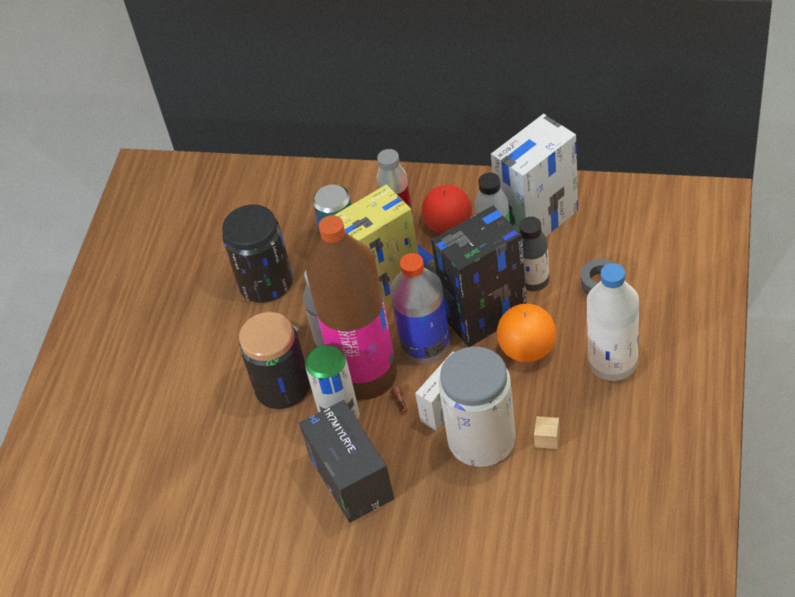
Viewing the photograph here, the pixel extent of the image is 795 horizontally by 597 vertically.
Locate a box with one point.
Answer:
[480, 273]

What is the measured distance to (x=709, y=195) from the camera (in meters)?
2.123

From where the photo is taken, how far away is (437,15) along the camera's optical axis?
223.8cm

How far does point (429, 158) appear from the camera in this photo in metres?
2.497

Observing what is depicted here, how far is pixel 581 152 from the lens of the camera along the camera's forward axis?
2419 millimetres

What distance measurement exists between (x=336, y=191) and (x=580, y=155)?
56.3cm

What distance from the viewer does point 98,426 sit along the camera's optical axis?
1.992 m

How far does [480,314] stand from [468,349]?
162mm

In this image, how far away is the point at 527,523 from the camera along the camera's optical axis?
1821 mm

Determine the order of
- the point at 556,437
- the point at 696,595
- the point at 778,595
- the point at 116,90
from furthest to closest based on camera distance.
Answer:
the point at 116,90 → the point at 778,595 → the point at 556,437 → the point at 696,595

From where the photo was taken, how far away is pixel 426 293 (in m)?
1.891

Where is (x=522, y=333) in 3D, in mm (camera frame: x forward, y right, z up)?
(1923, 165, -47)

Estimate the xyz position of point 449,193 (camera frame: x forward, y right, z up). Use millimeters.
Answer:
(2093, 76, 151)

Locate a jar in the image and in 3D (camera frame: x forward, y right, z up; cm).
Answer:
(257, 253), at (200.5, -19.4, 6.2)

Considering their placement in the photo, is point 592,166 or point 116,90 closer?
point 592,166

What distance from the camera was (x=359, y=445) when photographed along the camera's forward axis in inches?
71.82

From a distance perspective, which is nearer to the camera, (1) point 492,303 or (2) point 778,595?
(1) point 492,303

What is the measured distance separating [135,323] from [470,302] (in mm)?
506

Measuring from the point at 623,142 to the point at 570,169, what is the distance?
363mm
